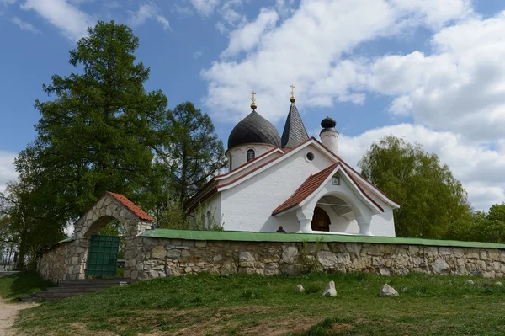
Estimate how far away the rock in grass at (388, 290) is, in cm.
790.0
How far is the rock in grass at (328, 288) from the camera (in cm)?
803.1
